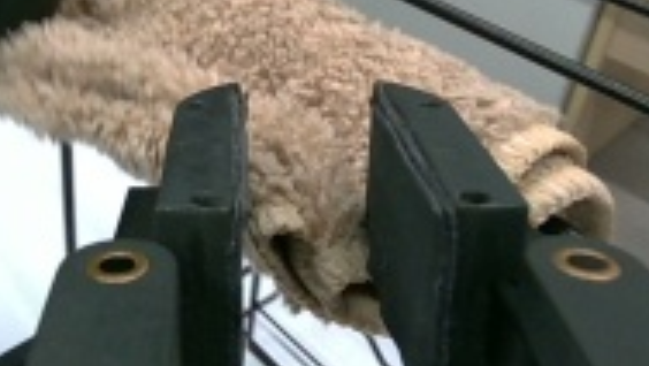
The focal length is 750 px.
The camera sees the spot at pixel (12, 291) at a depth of 42.8 centimeters.
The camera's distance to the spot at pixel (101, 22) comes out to 16.0 centimeters.
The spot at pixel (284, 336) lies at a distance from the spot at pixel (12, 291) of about 16.0 centimeters.
